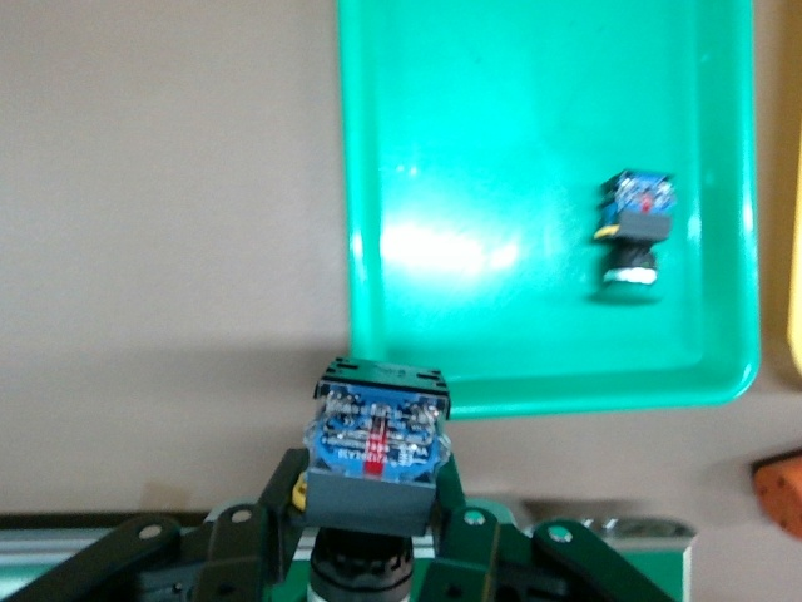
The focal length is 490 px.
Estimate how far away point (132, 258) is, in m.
0.303
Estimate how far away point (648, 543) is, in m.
0.253
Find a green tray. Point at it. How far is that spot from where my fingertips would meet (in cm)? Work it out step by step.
Where the fingertips would meet: pixel (372, 479), depth ≈ 16.4 cm
Green tray: pixel (494, 112), depth ≈ 31.3 cm
Forward = object depth - fingertip depth = 31.3 - 16.4 = 14.9 cm
Right of the fingertips ≈ 6.9 cm
Down from the fingertips ≈ -18.3 cm
Total distance = √(forward² + right² + down²) = √(14.9² + 6.9² + (-18.3)²) = 24.6 cm
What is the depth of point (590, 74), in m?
0.316
